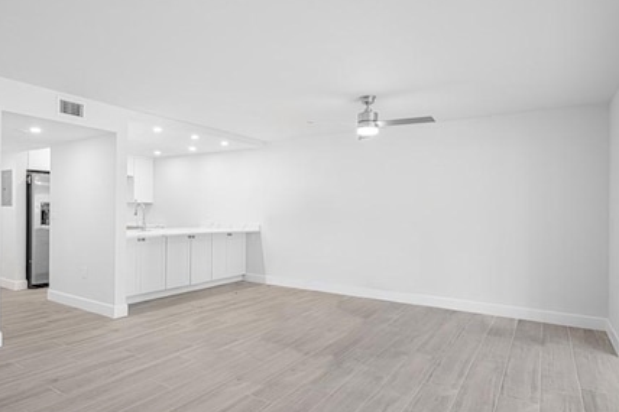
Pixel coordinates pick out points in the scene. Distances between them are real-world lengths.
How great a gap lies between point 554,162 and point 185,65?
436 centimetres

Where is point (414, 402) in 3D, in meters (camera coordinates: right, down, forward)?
(0.70, 1.35, 2.80)

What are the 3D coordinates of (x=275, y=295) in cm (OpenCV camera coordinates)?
(-55, 138, 604)

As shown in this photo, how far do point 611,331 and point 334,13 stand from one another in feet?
14.1

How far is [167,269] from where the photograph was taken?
5.57 meters

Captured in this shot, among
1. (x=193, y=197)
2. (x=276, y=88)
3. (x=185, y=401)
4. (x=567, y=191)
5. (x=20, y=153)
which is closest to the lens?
(x=185, y=401)

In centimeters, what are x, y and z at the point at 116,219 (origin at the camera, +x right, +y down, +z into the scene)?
(-234, 16, 454)

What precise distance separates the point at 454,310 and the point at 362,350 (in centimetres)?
219

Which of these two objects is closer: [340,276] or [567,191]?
[567,191]

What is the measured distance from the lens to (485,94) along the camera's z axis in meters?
4.34

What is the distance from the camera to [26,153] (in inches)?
243

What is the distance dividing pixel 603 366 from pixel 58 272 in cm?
617

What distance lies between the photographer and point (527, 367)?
355cm

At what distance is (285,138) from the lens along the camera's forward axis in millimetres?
6728

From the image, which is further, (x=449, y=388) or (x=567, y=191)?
(x=567, y=191)

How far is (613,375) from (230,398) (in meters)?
3.10

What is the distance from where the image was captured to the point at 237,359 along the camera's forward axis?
3413 mm

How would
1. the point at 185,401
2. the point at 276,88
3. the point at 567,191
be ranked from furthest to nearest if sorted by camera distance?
the point at 567,191 → the point at 276,88 → the point at 185,401

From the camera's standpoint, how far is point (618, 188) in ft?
13.8

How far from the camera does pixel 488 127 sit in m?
5.35

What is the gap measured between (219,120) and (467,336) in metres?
4.00

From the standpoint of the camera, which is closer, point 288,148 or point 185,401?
point 185,401

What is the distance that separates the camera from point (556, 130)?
5.00 metres
